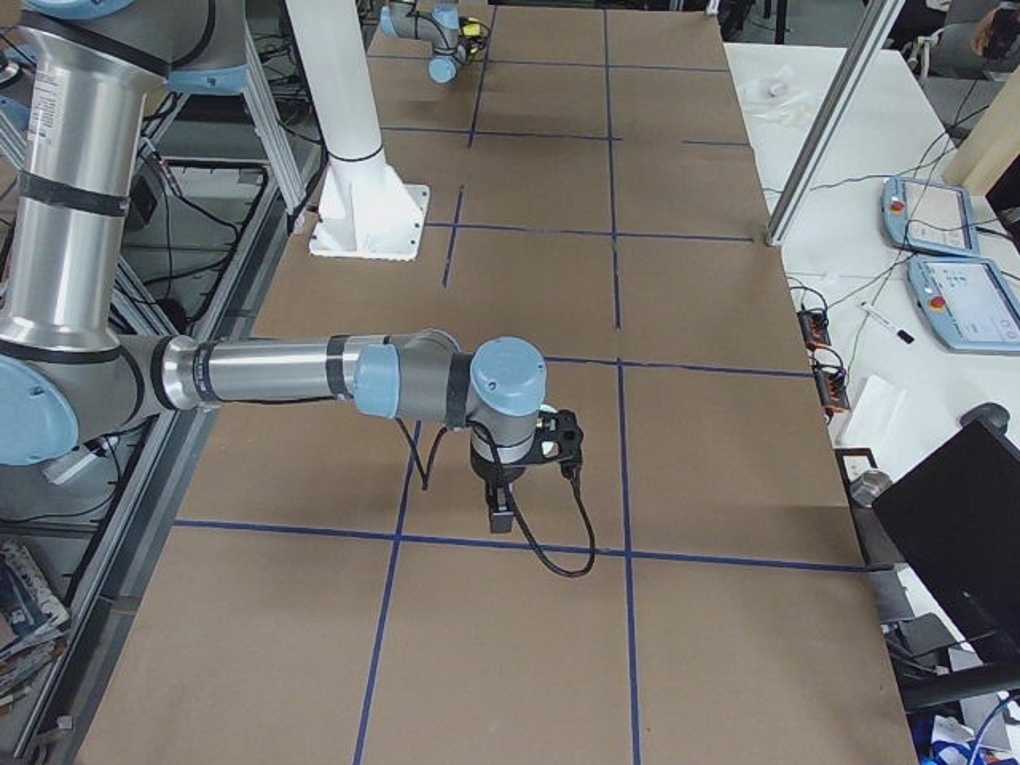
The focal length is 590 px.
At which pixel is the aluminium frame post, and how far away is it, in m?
(875, 29), 1.016 m
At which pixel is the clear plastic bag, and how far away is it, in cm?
(778, 99), 195.2 cm
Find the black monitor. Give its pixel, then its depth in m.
(958, 513), 0.821 m
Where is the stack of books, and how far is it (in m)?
(34, 619), 1.525 m
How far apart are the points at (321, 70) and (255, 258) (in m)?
1.635
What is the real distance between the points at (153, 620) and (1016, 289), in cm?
202.2
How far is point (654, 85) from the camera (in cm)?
187.1
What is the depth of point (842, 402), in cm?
128.0
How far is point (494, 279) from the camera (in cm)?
138.1
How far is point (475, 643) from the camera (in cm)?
92.9
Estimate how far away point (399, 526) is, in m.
1.035
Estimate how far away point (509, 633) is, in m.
0.934
